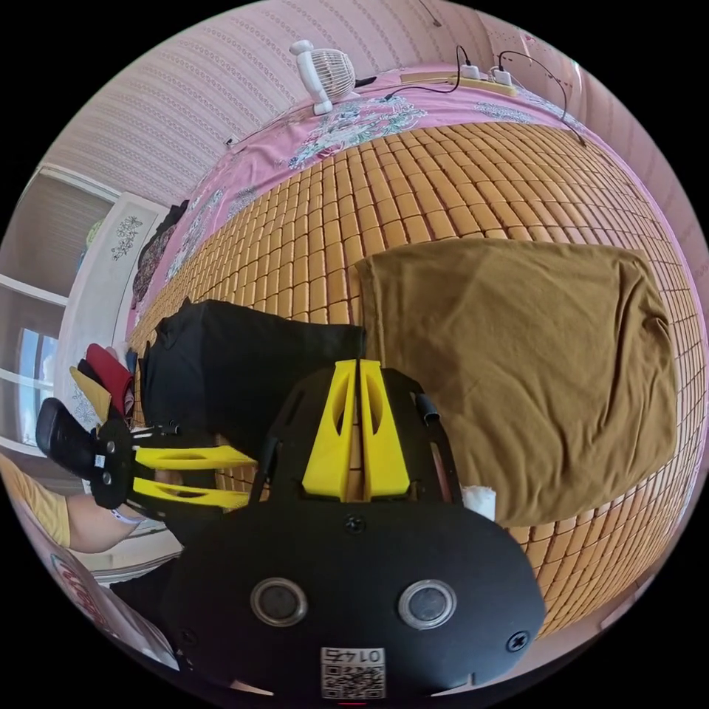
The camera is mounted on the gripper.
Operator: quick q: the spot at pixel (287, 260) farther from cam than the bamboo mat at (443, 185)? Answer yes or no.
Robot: Yes
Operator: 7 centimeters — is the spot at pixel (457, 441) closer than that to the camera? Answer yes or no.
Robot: No
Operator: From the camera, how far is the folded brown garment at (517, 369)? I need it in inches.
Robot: 4.6 inches
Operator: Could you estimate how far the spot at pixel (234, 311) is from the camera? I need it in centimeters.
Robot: 26.4 centimeters
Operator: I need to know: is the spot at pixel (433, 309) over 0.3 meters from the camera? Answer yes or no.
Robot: No
